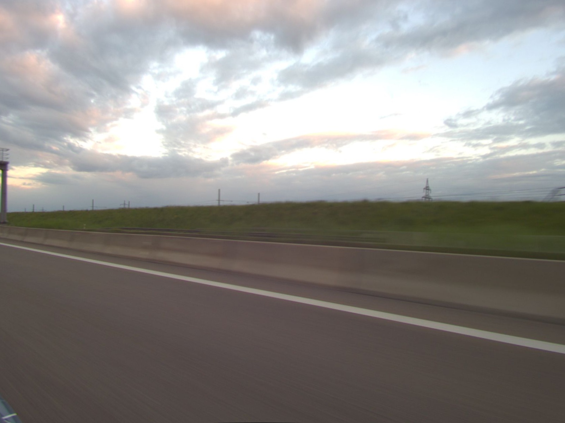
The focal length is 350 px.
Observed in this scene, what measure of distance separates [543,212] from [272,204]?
25.4m

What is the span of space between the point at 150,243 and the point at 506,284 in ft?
31.9

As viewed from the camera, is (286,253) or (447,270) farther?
(286,253)

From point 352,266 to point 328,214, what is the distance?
1107 inches

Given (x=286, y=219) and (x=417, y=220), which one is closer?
(x=417, y=220)

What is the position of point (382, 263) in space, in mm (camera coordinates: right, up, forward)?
(1840, -935, 6628)

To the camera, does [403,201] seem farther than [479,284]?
Yes

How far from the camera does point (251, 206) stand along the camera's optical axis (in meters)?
44.6

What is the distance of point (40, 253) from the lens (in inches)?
557

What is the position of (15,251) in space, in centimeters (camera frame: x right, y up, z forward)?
(-1162, -172, 1464)

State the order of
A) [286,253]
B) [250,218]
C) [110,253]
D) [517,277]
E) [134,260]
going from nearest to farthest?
1. [517,277]
2. [286,253]
3. [134,260]
4. [110,253]
5. [250,218]

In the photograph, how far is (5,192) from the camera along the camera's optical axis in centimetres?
2675

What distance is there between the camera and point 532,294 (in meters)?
5.25

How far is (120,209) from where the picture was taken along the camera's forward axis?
66194mm

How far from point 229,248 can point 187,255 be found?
5.67 feet

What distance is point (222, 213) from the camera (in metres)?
45.6

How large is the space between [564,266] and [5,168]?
33994 millimetres

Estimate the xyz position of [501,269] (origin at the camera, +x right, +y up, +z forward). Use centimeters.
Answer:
(328, -85, 553)

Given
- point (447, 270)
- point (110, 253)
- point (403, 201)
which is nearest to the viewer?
point (447, 270)

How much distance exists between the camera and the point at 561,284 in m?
5.07

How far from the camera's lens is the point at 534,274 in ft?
17.3

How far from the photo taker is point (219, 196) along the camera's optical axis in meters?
73.8

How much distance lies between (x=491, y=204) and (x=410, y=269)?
25.0 metres
